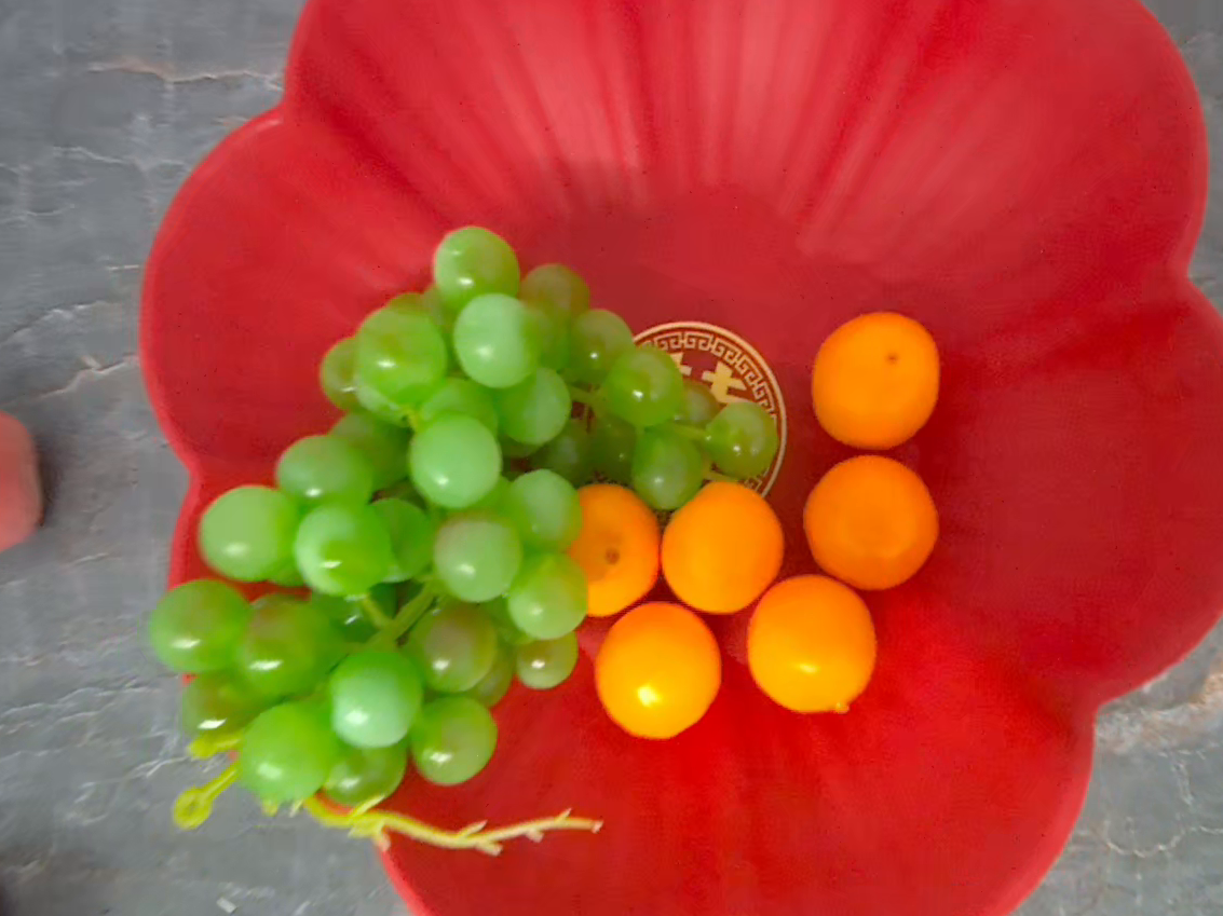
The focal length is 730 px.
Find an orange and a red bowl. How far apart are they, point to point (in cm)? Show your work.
Orange: pixel (655, 662), depth ≈ 18.2 cm
Red bowl: pixel (799, 123), depth ≈ 19.7 cm
Offset across the image ≈ 14.1 cm
Depth offset = 19.7 − 18.2 = 1.5 cm
Distance = √(offset across the image² + depth offset²) = √(14.1² + 1.5²) = 14.2 cm
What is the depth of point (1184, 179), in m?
0.154
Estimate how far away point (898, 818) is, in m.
0.165
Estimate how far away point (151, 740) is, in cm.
22.6
